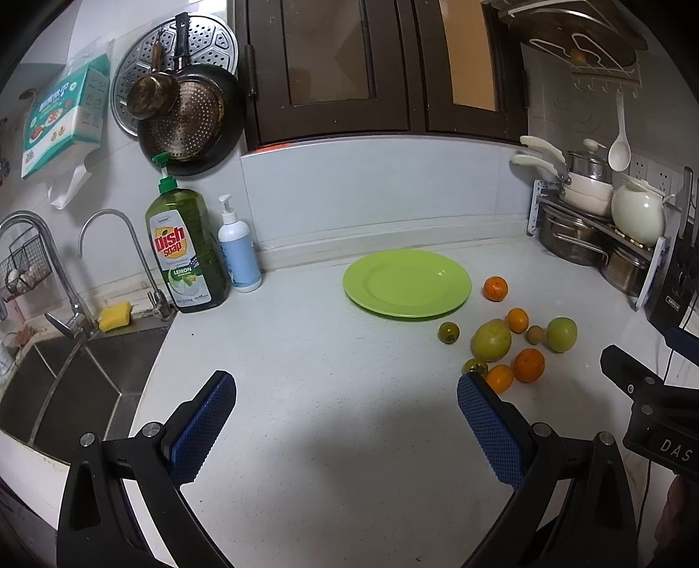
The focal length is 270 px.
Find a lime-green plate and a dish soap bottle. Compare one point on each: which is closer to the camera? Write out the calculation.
Lime-green plate: pixel (411, 282), depth ≈ 46.0 cm
Dish soap bottle: pixel (183, 243), depth ≈ 37.7 cm
Comparison: 37.7 < 46.0
Answer: dish soap bottle
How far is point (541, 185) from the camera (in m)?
0.534
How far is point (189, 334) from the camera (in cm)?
39.9
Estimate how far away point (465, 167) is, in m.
0.525
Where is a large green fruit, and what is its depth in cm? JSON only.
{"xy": [491, 342], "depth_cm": 27.9}
